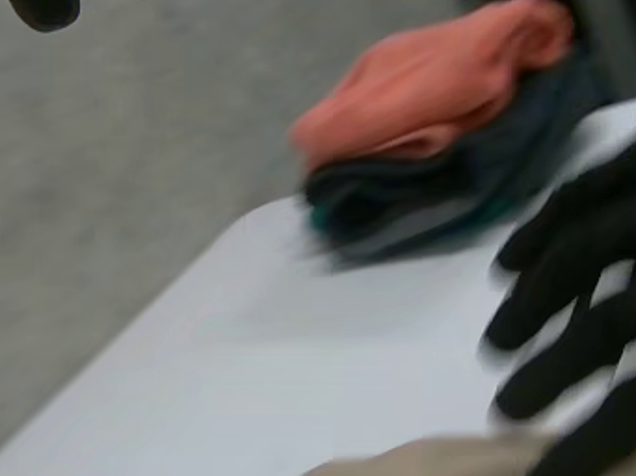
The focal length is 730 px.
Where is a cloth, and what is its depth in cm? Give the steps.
Position in the image: (430, 84)
Edge pixels: (305, 160), (561, 6)
Span in pixels = sqrt((561 - 305)**2 + (160 - 6)**2) = 299 px
True span ~ 25.6 cm
Distance from the camera = focal length * true span / span in pixels = 730 * 25.6 / 299 = 62.5 cm
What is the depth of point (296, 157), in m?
1.088
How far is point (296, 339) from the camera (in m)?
0.569
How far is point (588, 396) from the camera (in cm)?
36.9
